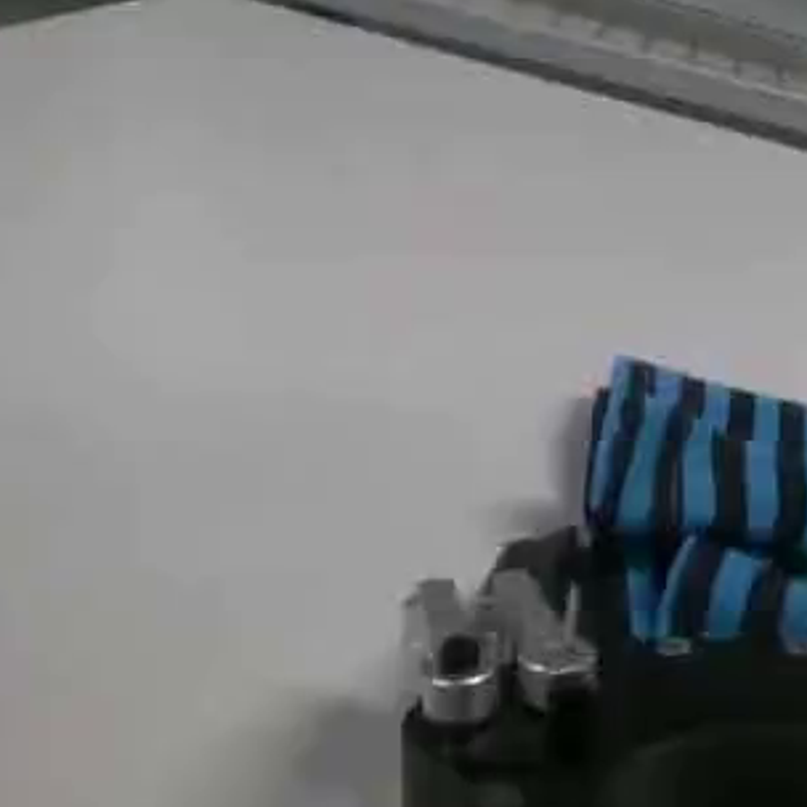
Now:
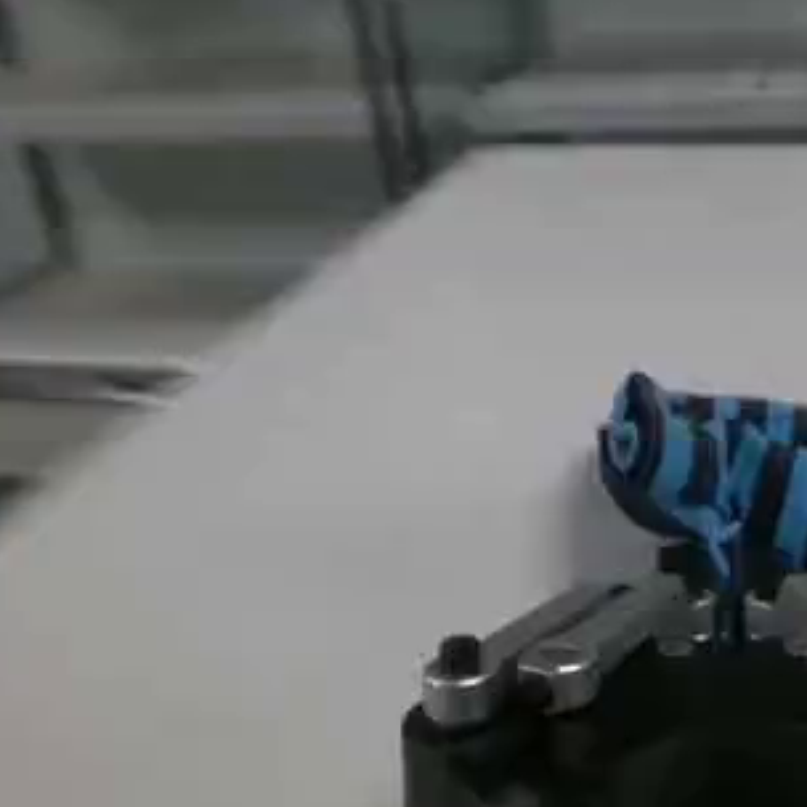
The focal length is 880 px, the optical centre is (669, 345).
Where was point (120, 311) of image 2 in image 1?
out of view
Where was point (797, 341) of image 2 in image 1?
[403, 226]
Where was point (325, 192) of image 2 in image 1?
[65, 6]
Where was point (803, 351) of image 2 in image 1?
[401, 235]
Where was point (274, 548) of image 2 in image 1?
out of view
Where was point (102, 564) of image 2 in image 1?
out of view
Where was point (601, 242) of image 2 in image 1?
[269, 101]
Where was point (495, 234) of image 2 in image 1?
[162, 66]
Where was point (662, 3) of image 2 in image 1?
out of view
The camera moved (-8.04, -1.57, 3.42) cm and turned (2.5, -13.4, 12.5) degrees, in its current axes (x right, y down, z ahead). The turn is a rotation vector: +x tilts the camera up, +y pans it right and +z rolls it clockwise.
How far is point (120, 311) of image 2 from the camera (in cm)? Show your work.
Match in image 1: out of view, so can't triangulate
Estimated depth ≈ 144.8 cm
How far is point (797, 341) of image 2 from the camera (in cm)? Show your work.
Match in image 1: (403, 226)
Lens distortion: small
With the camera's turn undone = (403, 226) rotated by (-2.5, 13.4, -12.5) degrees = (601, 305)
Disparity in x = 601 - 797 = -196 px
Pixels from centre = 601 - 669 = -68 px
Depth = (focal length · move right - pixels from centre · move ahead) / disparity = (880 · (-8.04) - (-68) · 3.42) / (-196) = (-7075.2 - (-232.56)) / (-196) = -6842.64 / (-196) = 34.9 cm
